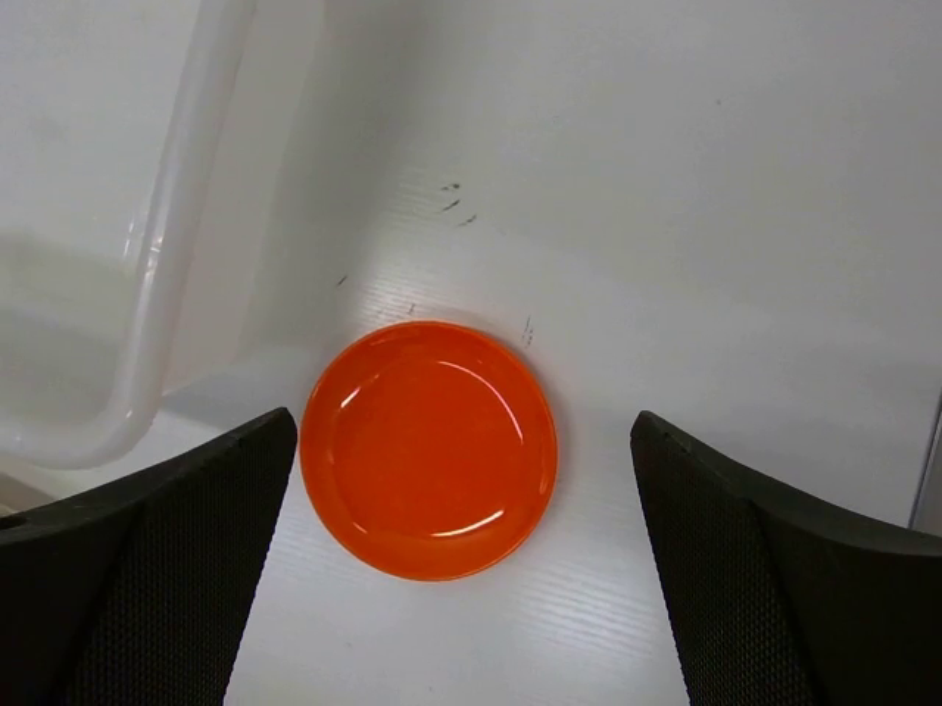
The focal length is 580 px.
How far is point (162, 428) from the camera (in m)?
0.368
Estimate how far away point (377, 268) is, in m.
0.351
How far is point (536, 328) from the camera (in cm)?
34.2
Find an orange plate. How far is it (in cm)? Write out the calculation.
Location: (430, 437)
Edges: (428, 322), (428, 580)
Apparent span = 580 − 322 = 258 px
Actual span ≈ 15.1 cm
Depth = focal length × actual span ÷ apparent span = 580 × 15.1 ÷ 258 = 33.9 cm
